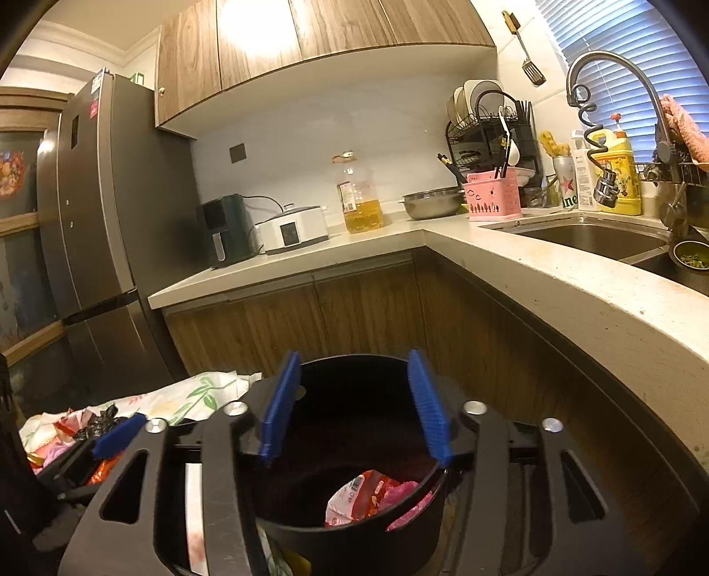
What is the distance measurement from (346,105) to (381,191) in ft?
1.571

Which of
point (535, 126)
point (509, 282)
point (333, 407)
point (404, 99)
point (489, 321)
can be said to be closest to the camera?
point (509, 282)

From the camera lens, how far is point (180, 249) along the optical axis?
3.425ft

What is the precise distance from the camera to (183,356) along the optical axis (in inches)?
34.93

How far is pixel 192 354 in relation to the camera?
0.881 meters

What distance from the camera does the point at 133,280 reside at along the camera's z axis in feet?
2.435

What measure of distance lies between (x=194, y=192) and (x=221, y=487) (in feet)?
4.923

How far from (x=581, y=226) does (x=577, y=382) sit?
573mm

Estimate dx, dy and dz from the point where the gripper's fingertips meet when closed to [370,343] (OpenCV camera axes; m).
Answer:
(0.053, 0.129, 0.708)

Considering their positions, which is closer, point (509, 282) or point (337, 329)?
point (509, 282)

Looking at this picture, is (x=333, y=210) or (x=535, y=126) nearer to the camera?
(x=535, y=126)

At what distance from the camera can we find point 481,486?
47 mm

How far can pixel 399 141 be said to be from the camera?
1164mm

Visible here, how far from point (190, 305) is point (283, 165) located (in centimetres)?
78.9

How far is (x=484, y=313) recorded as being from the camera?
0.449m

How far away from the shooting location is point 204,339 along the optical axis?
0.857m

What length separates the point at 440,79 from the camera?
1.043 metres

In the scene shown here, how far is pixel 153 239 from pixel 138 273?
7.02 inches

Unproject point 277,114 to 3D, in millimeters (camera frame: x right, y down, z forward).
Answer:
(-377, -883, 1134)

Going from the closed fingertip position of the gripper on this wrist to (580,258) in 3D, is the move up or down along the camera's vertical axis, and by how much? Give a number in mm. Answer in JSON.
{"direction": "up", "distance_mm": 69}

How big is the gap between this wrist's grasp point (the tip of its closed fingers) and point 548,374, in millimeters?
259

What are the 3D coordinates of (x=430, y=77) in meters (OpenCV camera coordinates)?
(0.393, -1.081, 1.046)

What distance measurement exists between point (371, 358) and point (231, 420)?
0.247 m

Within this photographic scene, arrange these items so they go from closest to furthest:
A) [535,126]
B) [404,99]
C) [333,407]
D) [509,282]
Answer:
1. [509,282]
2. [333,407]
3. [535,126]
4. [404,99]

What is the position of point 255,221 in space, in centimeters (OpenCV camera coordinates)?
(-47.7, -33.9, 126.5)

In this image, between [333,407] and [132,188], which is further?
[132,188]

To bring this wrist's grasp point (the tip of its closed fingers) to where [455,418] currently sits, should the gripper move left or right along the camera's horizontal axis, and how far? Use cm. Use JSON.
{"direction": "right", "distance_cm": 3.1}
